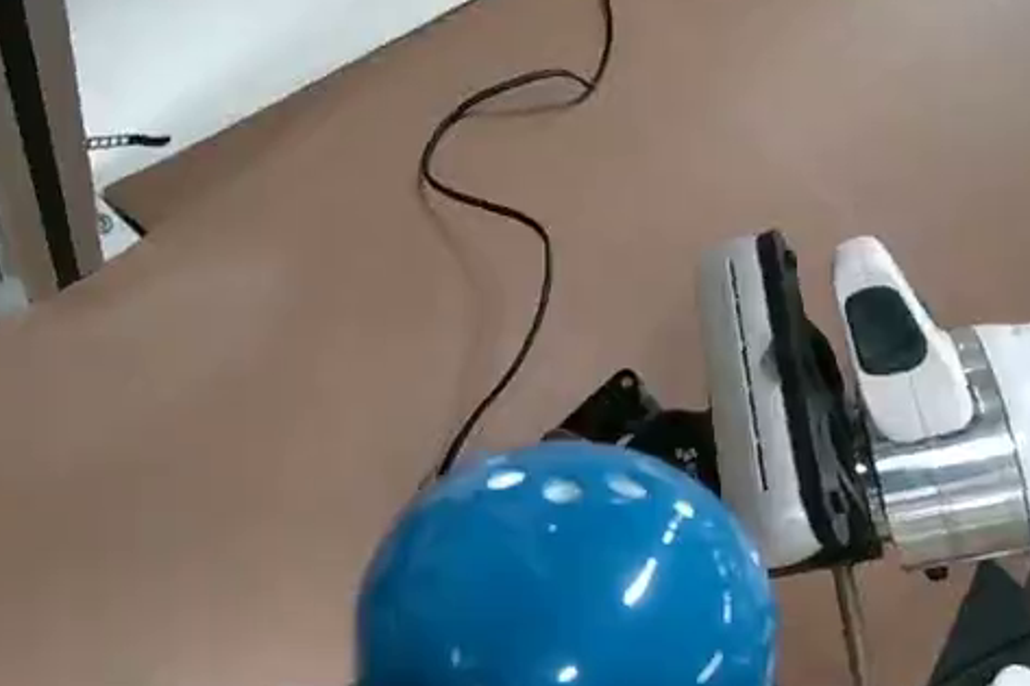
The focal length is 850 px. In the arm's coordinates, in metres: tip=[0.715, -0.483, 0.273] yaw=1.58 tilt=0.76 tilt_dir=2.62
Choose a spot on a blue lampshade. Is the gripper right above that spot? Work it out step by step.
Blue lampshade: pixel (565, 626)
Going straight down, the gripper lands at: (586, 636)
Error right in the image ≈ -0.024 m
Error up in the image ≈ -0.011 m
Image right, in the arm's axes = (cos(yaw), sin(yaw)) = (cos(1.58), sin(1.58)) = (-0.009, 1.000)
Image up, in the arm's axes = (-sin(yaw), cos(yaw)) = (-1.000, -0.009)
Move = error right × image right + error up × image up = -0.024 × (-0.009, 1.000) + (-0.011) × (-1.000, -0.009) = (0.011, -0.024) m
New position = tip + move = (0.715, -0.483) + (0.011, -0.024) = (0.726, -0.507) m
Distance to move = √(0.011² + (-0.024)²) = 0.026 m
Lined up (within 0.02 m)? 0.026 ≥ 0.02, so no
